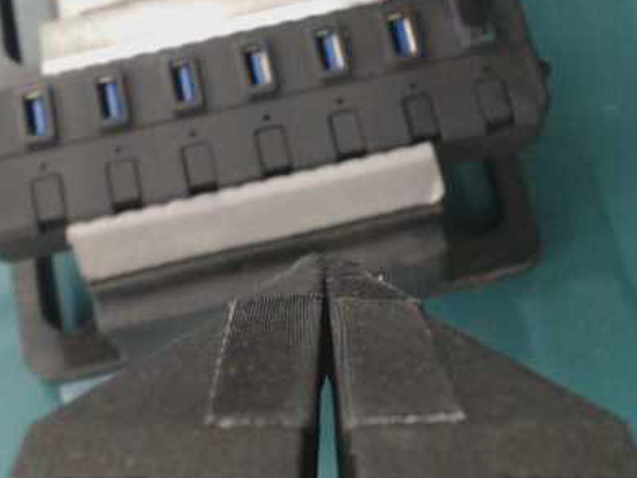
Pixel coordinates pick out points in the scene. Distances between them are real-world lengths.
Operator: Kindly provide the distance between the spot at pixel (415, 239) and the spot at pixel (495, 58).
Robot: 56 mm.
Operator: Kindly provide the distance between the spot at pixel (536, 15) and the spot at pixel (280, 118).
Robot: 116 mm.
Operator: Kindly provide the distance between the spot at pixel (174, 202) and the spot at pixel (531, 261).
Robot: 111 mm.
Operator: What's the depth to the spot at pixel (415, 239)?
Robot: 289 mm.
